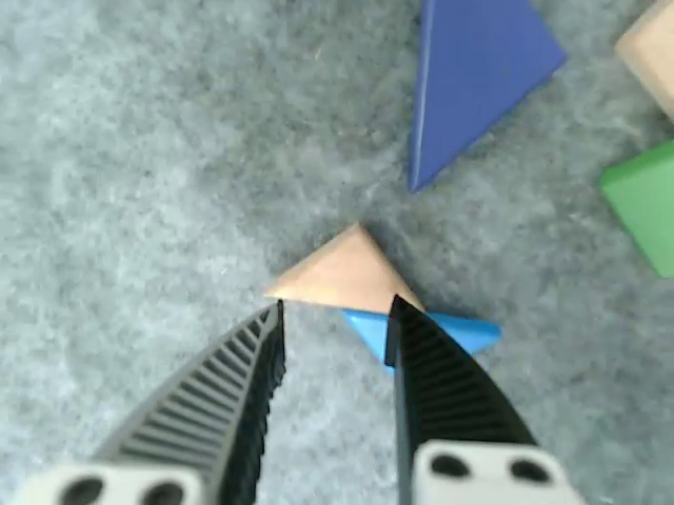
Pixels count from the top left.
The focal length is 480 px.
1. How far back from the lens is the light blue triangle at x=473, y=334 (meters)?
about 0.131 m
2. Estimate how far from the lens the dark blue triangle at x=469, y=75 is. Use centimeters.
about 10.2 cm
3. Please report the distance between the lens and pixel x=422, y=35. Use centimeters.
about 10.1 cm
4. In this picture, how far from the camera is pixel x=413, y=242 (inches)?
about 5.2 in
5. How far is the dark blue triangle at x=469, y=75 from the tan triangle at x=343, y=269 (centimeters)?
about 5.4 cm
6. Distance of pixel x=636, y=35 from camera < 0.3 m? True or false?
true
